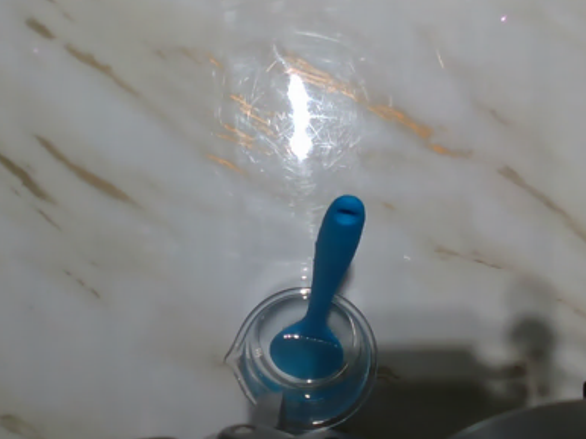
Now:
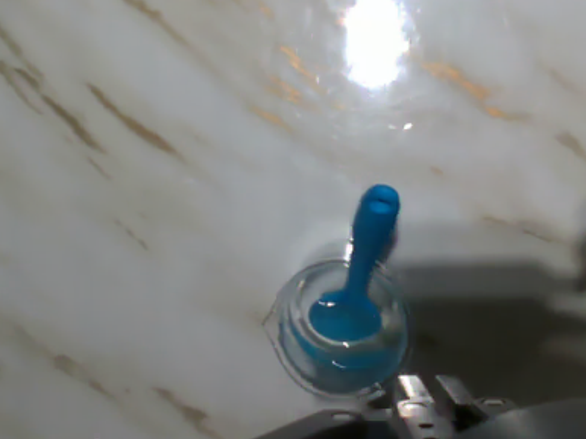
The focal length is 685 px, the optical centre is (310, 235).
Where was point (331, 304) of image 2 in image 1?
[293, 336]
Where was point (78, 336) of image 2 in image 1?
[28, 396]
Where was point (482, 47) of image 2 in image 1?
[422, 90]
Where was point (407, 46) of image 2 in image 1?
[354, 92]
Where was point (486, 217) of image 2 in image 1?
[438, 250]
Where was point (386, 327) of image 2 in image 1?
[348, 362]
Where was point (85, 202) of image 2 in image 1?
[36, 255]
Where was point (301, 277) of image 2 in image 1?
[260, 312]
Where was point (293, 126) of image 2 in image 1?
[247, 170]
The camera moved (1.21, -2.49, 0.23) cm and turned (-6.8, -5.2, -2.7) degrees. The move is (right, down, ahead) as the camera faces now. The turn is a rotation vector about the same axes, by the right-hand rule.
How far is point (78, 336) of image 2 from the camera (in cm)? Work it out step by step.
In image 1: (28, 396)
Lens distortion: small
With the camera's turn undone = (28, 396) rotated by (6.8, 5.2, 2.7) degrees = (98, 297)
Disparity in y = 297 - 336 = -39 px
Pixels from centre = 297 - 235 = 62 px
Depth = (focal length · move down - pixels from centre · move ahead) / disparity = (685 · (-2.49) - 62 · 0.23) / (-39) = (-1705.65 - 14.26) / (-39) = -1719.91 / (-39) = 44.1 cm
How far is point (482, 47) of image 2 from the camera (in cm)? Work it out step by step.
In image 1: (422, 90)
Lens distortion: small
With the camera's turn undone = (422, 90) rotated by (6.8, 5.2, 2.7) degrees = (501, 6)
Disparity in y = 6 - 47 = -41 px
Pixels from centre = 6 - 235 = -229 px
Depth = (focal length · move down - pixels from centre · move ahead) / disparity = (685 · (-2.49) - (-229) · 0.23) / (-41) = (-1705.65 - (-52.67)) / (-41) = -1652.98 / (-41) = 40.3 cm
